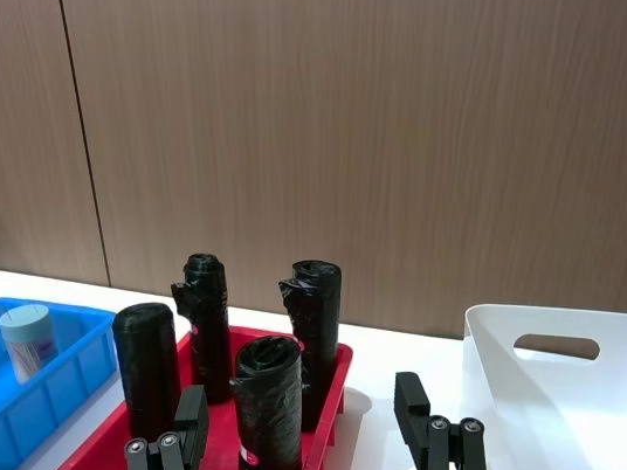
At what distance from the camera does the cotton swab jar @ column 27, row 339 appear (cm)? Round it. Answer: It's about 48 centimeters away.
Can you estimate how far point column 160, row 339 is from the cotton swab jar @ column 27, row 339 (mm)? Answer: roughly 240 millimeters
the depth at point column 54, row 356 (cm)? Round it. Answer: Maybe 51 centimeters.
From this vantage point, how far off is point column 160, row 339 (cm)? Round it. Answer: Roughly 34 centimeters from the viewpoint.
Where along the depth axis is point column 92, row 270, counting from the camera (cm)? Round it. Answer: I'd estimate 75 centimeters.
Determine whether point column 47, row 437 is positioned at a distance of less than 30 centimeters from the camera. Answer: no
